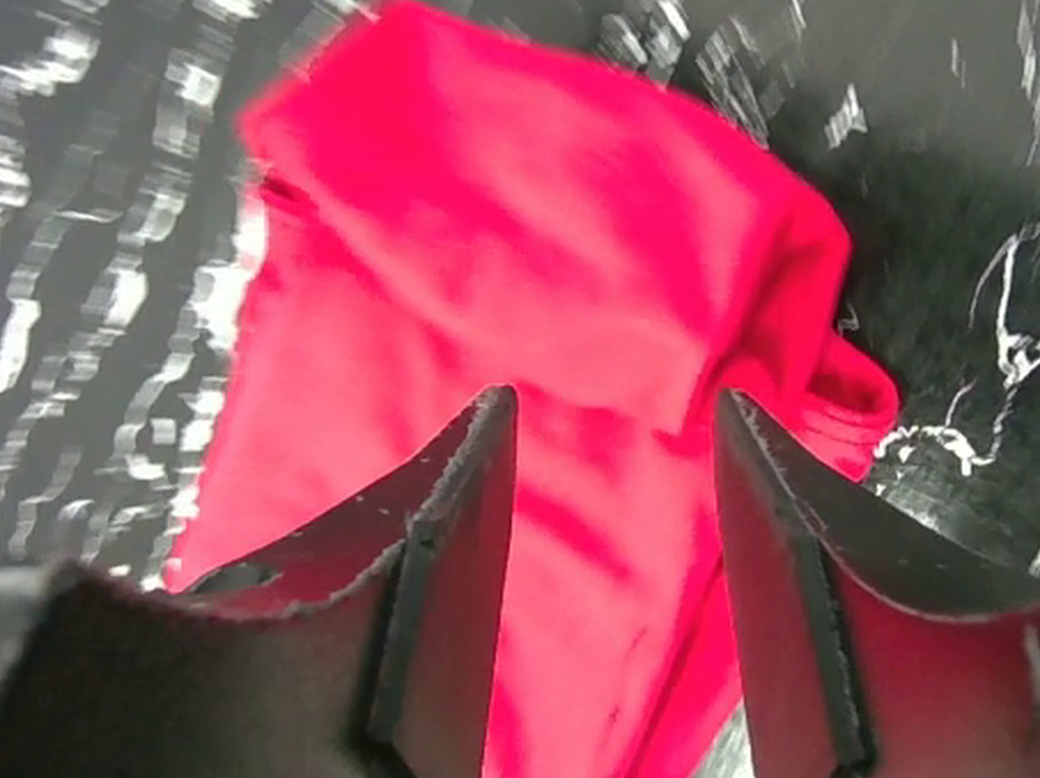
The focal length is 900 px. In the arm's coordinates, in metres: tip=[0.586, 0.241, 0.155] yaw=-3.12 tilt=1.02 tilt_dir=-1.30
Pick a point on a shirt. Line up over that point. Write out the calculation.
Shirt: pixel (499, 237)
Going straight down, the gripper lands at: (793, 393)
Gap right in the image ≈ -0.080 m
Gap up in the image ≈ 0.049 m
Image right, in the arm's axes = (cos(yaw), sin(yaw)) = (cos(-3.12), sin(-3.12)) = (-1.000, -0.022)
Image up, in the arm's axes = (-sin(yaw), cos(yaw)) = (0.022, -1.000)
Move = gap right × image right + gap up × image up = -0.080 × (-1.000, -0.022) + 0.049 × (0.022, -1.000) = (0.081, -0.047) m
New position = tip + move = (0.586, 0.241) + (0.081, -0.047) = (0.667, 0.194) m
Length of the move = √(0.081² + (-0.047)²) = 0.094 m
Already lined up (within 0.02 m)? 0.094 ≥ 0.02, so no
